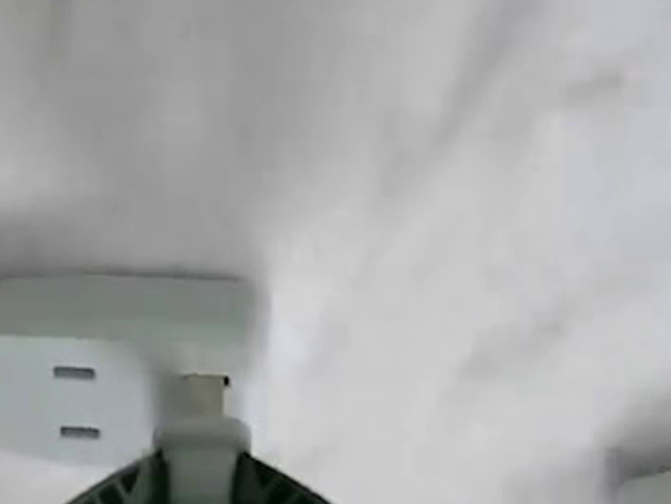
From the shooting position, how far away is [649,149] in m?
0.142

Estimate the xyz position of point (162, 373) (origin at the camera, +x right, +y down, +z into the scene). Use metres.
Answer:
(-0.029, 0.021, 0.144)

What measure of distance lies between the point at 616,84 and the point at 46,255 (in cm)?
9.7

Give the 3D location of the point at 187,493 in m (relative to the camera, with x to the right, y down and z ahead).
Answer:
(-0.021, 0.035, 0.120)

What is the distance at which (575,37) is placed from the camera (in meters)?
0.135

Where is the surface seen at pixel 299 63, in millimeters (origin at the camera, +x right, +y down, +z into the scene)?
(-6, -29, 137)

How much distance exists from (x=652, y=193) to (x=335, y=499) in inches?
3.21

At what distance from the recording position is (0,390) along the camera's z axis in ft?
0.480

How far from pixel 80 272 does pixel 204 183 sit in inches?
1.13

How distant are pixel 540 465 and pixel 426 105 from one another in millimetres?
74

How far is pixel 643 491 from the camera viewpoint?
0.164 meters

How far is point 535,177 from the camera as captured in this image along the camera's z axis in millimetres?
144

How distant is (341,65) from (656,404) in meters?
0.083

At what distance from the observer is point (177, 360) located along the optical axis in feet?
0.468

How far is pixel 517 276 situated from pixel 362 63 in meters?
0.045

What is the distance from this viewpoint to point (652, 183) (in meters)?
0.144

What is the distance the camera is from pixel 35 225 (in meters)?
0.148

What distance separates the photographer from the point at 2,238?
5.83 inches
